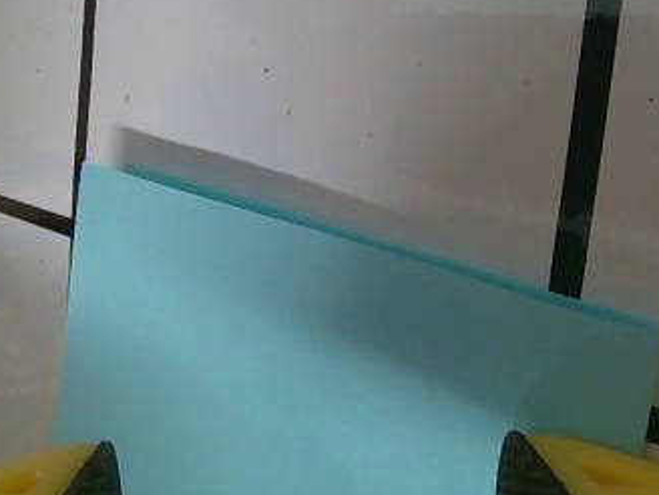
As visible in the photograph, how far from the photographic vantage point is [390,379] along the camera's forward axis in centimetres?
10.9

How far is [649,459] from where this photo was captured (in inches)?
3.53

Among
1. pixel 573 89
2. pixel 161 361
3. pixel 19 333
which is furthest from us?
pixel 19 333

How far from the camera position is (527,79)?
9.4cm

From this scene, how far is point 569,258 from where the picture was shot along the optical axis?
0.093m

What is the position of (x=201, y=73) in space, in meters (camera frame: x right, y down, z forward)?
(-0.021, -0.029, 0.130)

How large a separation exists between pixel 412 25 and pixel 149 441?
0.289 ft

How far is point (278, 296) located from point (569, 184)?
0.048 meters

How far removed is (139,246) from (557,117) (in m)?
0.080

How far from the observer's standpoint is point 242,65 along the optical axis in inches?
4.86

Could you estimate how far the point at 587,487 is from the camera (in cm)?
7.8

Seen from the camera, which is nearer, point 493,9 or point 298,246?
point 493,9

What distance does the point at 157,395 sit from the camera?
0.467ft

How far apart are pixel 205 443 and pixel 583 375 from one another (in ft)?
0.222

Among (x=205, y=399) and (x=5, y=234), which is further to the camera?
(x=5, y=234)

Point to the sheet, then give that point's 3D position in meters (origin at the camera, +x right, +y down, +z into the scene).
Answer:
(334, 443), at (0.001, 0.028, 0.116)

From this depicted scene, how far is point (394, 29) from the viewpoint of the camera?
10.5cm

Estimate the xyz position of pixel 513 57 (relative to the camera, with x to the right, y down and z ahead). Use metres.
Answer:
(0.022, -0.023, 0.095)
